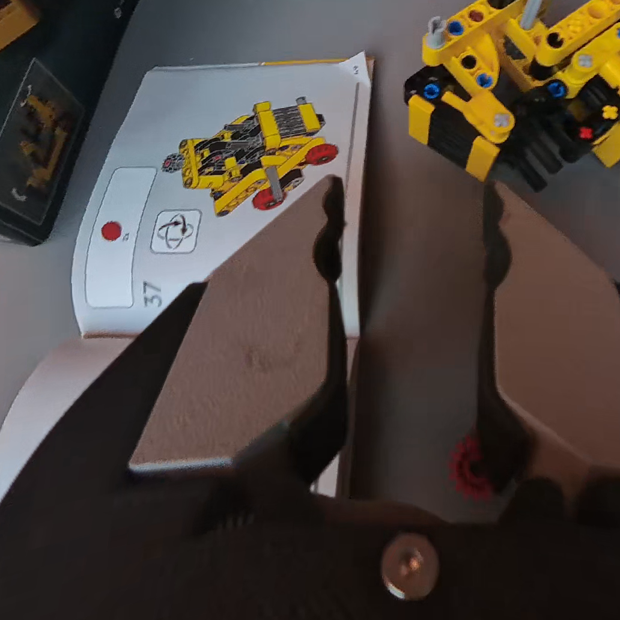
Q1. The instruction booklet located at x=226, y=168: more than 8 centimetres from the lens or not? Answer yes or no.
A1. Yes.

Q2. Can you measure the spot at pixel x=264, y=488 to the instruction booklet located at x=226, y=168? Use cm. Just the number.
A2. 14.3

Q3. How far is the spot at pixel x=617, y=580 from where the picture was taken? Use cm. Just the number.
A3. 4.8

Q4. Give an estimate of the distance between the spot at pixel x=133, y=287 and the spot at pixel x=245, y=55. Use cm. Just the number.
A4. 11.1

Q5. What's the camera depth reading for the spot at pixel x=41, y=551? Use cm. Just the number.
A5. 6.8

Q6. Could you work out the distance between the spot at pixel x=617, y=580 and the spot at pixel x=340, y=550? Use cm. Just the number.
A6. 2.8

